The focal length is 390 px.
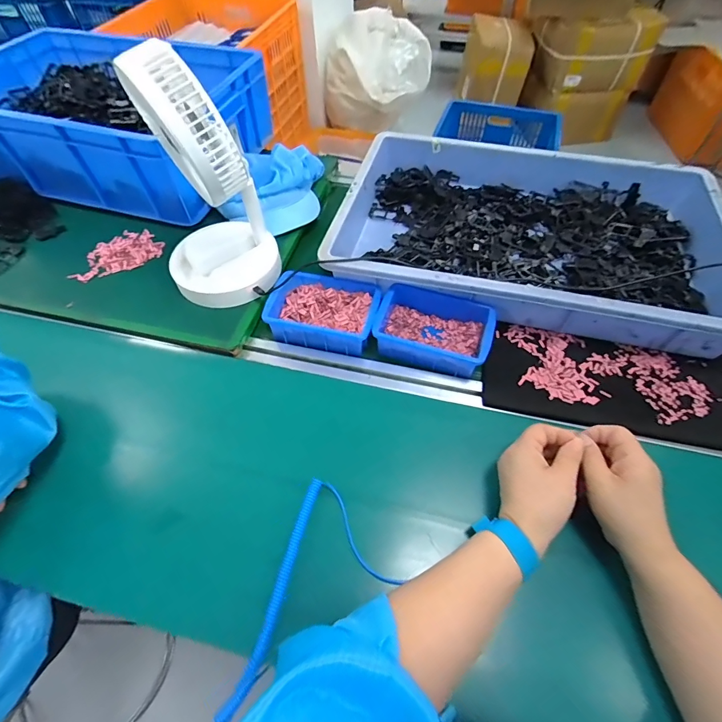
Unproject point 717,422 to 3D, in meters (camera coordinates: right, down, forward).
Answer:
(0.403, 0.070, 0.442)

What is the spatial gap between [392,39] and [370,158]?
897mm

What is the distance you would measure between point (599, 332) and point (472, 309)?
167mm

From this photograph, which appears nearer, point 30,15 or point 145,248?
point 145,248

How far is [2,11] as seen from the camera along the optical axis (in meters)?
1.327

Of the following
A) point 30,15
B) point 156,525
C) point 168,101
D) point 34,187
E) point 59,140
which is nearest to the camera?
point 168,101

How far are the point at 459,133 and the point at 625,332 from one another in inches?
59.66

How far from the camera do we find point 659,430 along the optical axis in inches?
17.54

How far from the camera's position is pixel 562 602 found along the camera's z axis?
39.6cm

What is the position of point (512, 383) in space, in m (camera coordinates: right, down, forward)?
(0.191, 0.028, 0.494)

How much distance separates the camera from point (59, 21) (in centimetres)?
134.9

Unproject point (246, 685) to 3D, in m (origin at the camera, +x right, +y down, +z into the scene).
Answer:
(-0.099, 0.281, 0.339)

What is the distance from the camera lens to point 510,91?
72.50 inches

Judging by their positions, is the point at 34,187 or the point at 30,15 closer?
the point at 34,187

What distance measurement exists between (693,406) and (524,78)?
195.2 centimetres

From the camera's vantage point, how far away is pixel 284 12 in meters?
1.082

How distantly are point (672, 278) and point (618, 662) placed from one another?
0.466m

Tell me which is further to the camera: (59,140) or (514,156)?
(514,156)

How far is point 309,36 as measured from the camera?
4.113ft

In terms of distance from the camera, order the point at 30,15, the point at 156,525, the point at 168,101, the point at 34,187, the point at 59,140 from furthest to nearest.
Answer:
the point at 30,15
the point at 34,187
the point at 59,140
the point at 156,525
the point at 168,101

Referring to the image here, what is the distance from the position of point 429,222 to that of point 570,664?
23.88 inches

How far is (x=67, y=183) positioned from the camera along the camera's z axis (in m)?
0.668

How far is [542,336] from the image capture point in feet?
1.750
